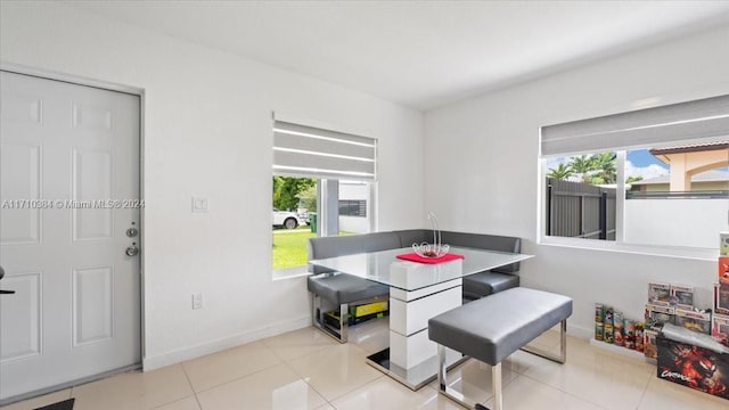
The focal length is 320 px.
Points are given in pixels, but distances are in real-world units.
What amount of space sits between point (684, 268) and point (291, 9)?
3.52m

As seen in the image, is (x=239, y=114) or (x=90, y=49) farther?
(x=239, y=114)

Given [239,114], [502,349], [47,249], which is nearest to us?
[502,349]

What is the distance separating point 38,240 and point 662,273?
4.61 m

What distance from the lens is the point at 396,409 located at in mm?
1938

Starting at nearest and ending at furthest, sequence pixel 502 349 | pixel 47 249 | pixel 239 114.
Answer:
pixel 502 349
pixel 47 249
pixel 239 114

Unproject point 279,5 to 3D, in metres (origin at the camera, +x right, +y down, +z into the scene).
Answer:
(-0.56, -1.32, 2.10)

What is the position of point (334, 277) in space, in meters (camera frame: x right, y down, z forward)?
(-0.30, 0.73, 3.21)

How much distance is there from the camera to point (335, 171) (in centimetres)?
354

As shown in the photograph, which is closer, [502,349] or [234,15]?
[502,349]

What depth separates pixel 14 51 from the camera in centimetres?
195

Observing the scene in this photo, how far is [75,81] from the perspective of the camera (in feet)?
7.20

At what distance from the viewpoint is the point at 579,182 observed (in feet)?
10.6

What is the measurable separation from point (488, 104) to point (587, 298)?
7.46ft

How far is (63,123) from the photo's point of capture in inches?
85.6

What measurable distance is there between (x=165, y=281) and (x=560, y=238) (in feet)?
12.0

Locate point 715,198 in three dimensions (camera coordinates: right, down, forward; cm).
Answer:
(276, -5, 250)

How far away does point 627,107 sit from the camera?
273cm

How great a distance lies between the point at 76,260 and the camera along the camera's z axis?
223 cm

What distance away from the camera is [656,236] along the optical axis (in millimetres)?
2744

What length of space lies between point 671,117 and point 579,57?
0.87m

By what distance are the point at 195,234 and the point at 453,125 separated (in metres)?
3.19

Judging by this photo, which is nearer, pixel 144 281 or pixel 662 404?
pixel 662 404
